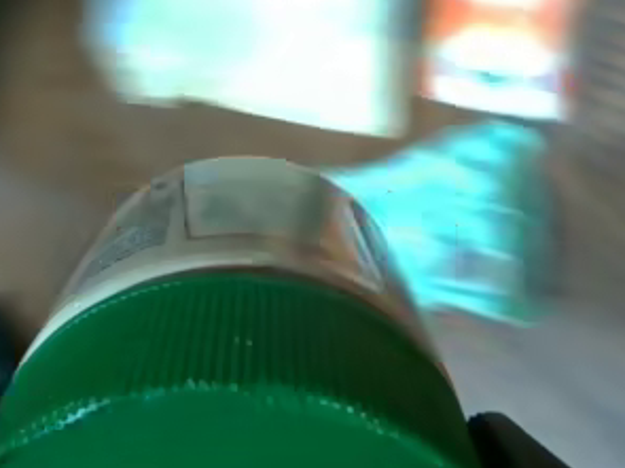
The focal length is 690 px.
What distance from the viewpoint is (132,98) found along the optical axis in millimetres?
442

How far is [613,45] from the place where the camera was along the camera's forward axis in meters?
0.261

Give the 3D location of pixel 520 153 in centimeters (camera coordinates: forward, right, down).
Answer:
(27.9, 8.1, -3.2)

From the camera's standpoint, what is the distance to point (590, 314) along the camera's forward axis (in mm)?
275

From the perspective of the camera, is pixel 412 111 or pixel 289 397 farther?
pixel 412 111

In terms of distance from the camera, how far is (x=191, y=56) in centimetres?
36.9

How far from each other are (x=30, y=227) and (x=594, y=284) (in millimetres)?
428

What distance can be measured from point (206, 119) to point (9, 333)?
0.288 metres

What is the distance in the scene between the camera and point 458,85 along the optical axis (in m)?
0.268

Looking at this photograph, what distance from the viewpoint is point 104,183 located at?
0.469 meters

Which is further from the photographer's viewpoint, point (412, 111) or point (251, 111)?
point (251, 111)

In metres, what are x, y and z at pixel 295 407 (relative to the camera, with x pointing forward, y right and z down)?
(0.066, -0.002, 0.016)

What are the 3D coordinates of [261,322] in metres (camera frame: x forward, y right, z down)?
(0.074, -0.006, 0.009)

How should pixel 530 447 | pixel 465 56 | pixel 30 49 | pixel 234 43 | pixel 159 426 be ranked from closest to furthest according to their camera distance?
pixel 159 426
pixel 530 447
pixel 465 56
pixel 234 43
pixel 30 49

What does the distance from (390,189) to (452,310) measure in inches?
2.50

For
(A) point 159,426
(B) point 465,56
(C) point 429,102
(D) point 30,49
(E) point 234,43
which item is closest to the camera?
(A) point 159,426

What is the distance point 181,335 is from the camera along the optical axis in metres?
0.071

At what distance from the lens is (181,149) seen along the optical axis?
415 millimetres

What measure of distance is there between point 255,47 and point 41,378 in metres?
0.289

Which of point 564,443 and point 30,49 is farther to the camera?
point 30,49

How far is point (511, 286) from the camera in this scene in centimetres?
27.3

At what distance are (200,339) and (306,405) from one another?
13 mm
